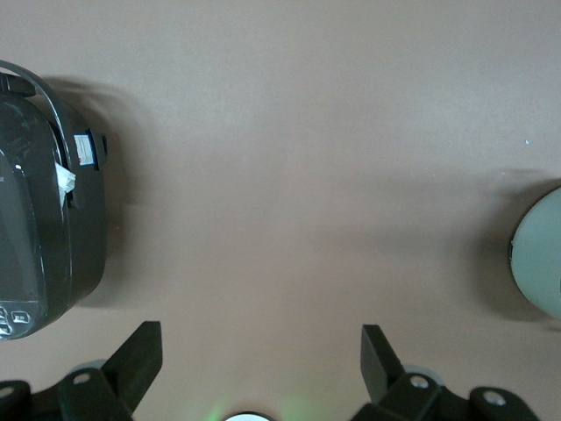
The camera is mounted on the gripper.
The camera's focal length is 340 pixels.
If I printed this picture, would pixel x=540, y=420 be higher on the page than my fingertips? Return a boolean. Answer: false
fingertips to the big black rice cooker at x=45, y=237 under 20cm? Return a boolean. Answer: false
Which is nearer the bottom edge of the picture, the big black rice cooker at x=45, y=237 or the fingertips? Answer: the fingertips
